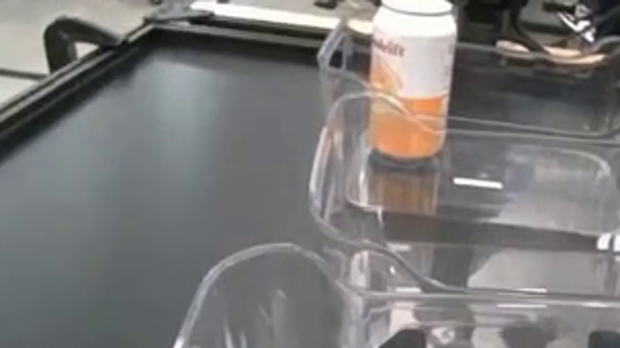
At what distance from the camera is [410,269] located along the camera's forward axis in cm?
43.6

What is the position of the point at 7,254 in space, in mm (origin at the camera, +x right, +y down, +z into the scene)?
(-189, 54, 468)

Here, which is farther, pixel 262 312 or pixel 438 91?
pixel 438 91

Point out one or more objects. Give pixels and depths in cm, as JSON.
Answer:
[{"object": "orange soda can", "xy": [412, 70], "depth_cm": 51.5}]

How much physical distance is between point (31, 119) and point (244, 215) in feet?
0.81

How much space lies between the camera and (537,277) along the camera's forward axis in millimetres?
430

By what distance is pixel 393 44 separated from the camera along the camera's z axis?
1.670 ft

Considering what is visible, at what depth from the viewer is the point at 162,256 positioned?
0.46 meters

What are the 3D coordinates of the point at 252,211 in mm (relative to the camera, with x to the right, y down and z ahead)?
(-40, 29, 513)

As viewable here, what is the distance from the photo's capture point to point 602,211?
1.658 ft

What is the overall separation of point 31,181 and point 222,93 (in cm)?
22.5

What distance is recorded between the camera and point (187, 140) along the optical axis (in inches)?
24.48

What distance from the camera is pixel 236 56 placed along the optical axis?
2.707 feet

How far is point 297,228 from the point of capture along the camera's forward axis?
1.616 feet

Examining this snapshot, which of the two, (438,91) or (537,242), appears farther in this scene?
(438,91)

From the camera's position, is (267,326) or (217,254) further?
(217,254)

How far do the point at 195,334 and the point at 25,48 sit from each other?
383.4 centimetres

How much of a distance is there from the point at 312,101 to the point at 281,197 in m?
0.20
